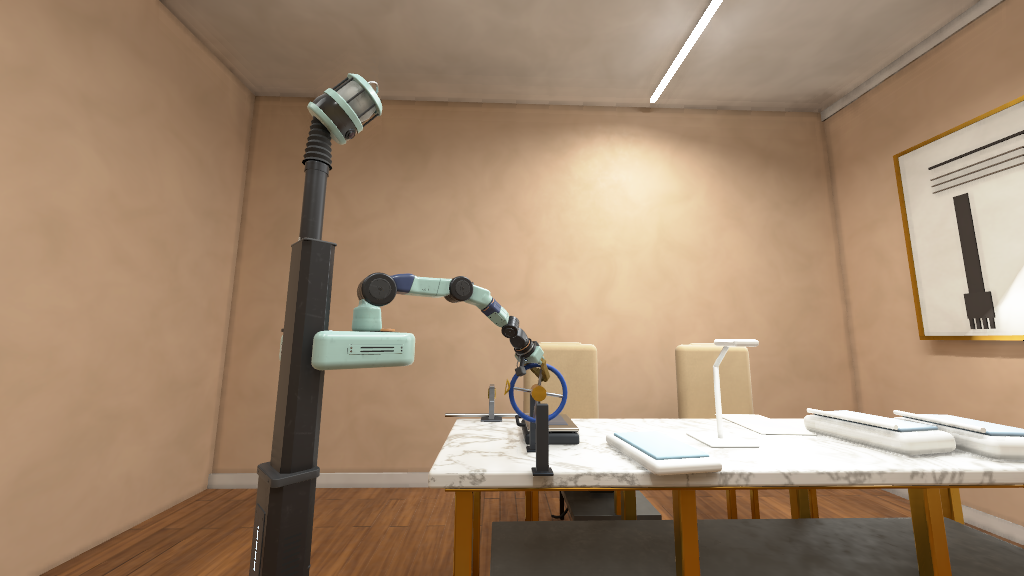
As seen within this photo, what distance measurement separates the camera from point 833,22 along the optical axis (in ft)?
7.803

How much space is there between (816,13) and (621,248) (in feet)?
6.262

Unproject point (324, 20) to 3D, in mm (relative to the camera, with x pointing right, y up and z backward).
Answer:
(-1243, 1773, -2392)

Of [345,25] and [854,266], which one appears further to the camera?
[854,266]

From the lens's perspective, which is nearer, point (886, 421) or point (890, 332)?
point (886, 421)

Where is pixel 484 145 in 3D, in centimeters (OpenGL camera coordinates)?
(-24.1, 124.7, -315.8)

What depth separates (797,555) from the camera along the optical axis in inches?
52.17

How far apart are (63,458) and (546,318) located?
2.834 m

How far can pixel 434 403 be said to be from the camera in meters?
2.845

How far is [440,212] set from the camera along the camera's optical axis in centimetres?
306.0

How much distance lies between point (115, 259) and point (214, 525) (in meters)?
1.647

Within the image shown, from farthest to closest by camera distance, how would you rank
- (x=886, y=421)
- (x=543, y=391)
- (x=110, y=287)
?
(x=110, y=287) → (x=886, y=421) → (x=543, y=391)

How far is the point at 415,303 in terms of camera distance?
2.947 metres

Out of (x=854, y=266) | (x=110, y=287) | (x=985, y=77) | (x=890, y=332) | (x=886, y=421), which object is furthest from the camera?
(x=854, y=266)

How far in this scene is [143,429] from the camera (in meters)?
2.191

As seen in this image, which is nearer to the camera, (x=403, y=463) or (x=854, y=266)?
(x=403, y=463)

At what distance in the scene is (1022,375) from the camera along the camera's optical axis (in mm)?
2033

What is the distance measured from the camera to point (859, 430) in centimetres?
133.9

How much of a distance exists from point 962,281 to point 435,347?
11.541 feet

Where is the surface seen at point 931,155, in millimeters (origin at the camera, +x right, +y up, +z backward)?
(2805, 886, -2413)

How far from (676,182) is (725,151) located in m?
0.553

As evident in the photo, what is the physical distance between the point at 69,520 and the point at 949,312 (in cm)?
514.9

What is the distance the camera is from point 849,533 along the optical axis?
1.479 metres
